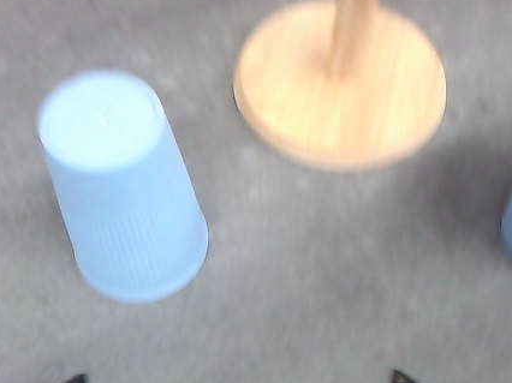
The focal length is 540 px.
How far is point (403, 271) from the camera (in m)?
0.335
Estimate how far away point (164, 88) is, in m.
0.411
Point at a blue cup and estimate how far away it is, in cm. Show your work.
Pixel: (135, 223)
Opposite edges: (60, 208), (183, 163)
Apparent size = √((183 - 60)² + (208 - 163)²) = 131 px
Actual size ≈ 6.6 cm
Distance from the camera = focal length · actual size / apparent size = 540 · 6.6 / 131 = 27.2 cm
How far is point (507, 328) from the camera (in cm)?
31.6
